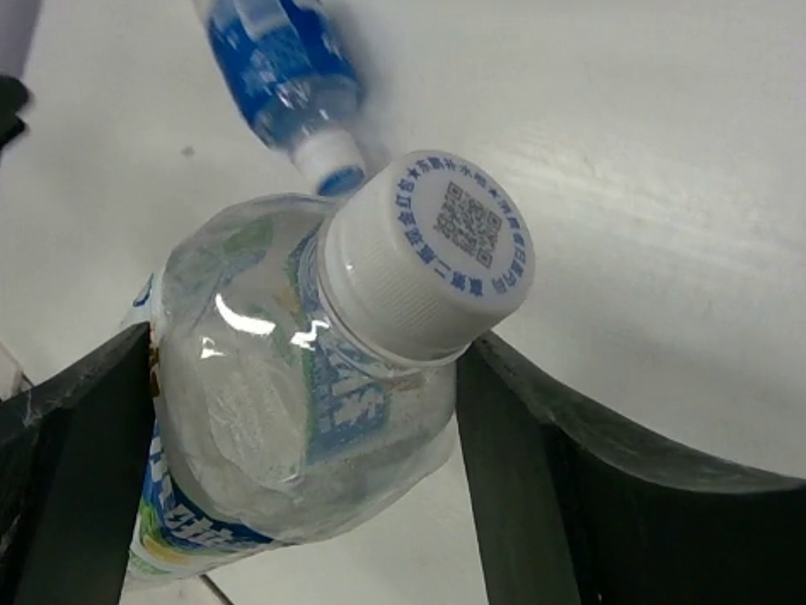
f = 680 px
(1) Width across the white cap at 428,249, please. Round it. Write numbers in words.
Solution: Three centimetres
(2) Guess how far the bottle at 288,74 is from the lens. Round it. Write numbers in words.
Solution: Thirty-one centimetres
